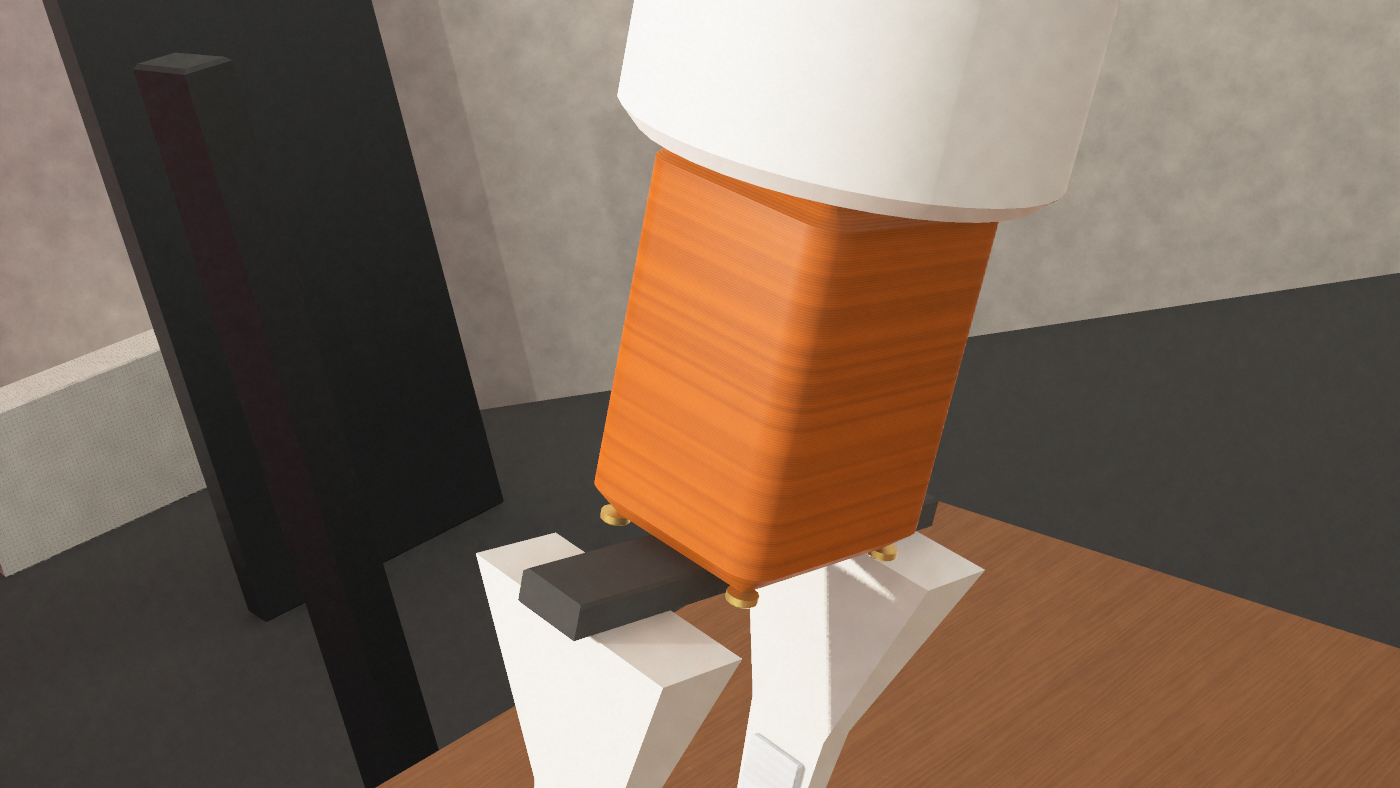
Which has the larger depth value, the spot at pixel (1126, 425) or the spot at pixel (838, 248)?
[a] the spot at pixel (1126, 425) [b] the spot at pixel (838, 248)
[a]

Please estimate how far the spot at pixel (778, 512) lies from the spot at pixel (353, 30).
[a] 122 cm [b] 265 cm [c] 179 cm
[b]

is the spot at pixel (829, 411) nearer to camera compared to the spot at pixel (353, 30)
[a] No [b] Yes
[b]

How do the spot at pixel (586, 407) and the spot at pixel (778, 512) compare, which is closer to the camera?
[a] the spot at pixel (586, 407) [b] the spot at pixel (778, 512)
[b]

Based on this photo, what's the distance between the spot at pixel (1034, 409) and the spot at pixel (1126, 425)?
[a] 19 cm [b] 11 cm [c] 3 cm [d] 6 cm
[a]

